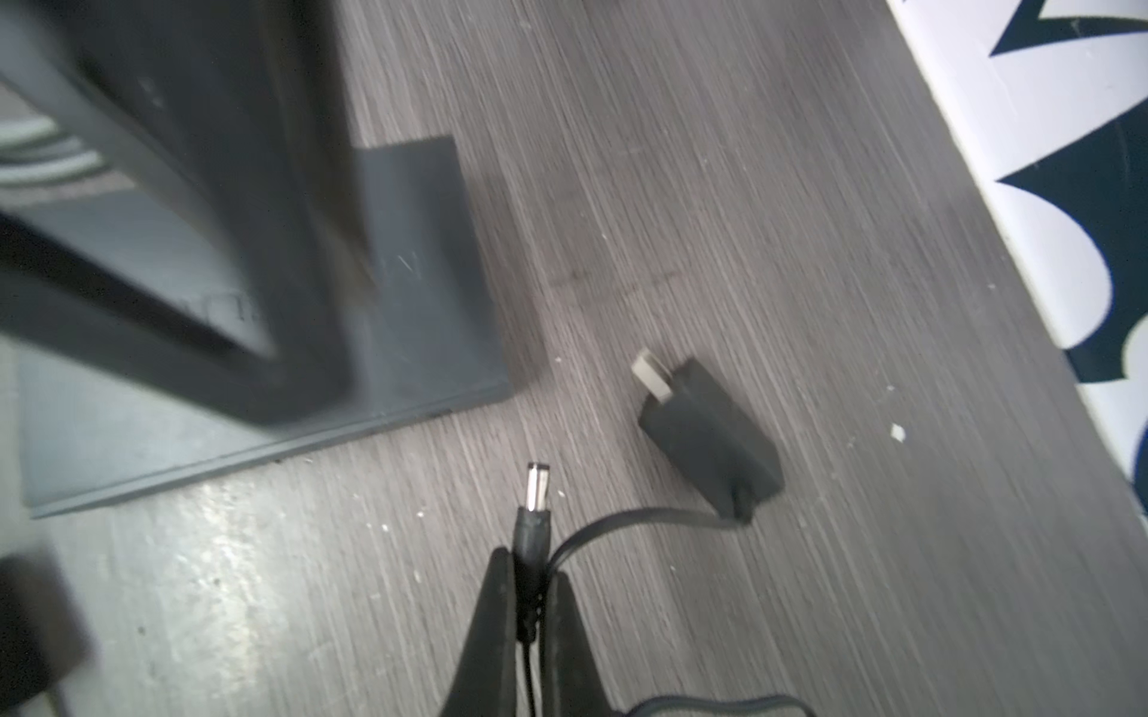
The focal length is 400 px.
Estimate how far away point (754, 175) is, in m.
0.209
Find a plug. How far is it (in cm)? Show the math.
Pixel: (695, 424)
Edges: (669, 459), (733, 401)
Size in pixels = √((733 - 669)² + (459 - 401)²) = 86 px
Physical size ≈ 3.4 cm
Depth = focal length · physical size / size in pixels = 400 · 3.4 / 86 = 15.8 cm
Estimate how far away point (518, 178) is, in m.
0.193
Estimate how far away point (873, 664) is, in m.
0.175
